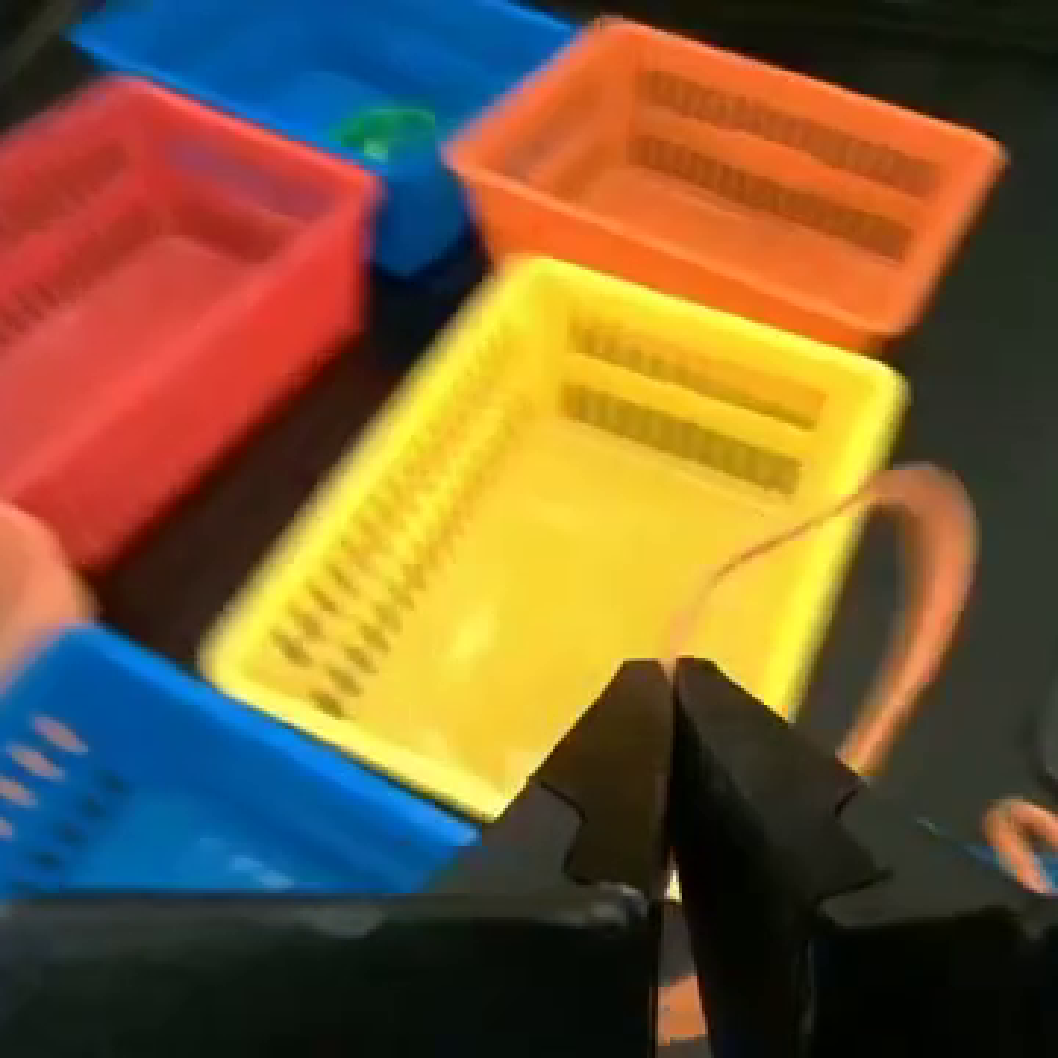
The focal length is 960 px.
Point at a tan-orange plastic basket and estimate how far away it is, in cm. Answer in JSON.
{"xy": [677, 166], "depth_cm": 37.8}
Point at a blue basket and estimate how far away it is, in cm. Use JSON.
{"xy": [116, 783], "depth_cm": 22.4}
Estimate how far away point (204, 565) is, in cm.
28.0
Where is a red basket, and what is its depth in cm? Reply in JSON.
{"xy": [69, 312], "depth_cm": 33.1}
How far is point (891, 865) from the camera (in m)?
0.062
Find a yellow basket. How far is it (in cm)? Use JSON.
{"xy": [618, 427], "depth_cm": 29.9}
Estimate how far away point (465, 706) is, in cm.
25.1
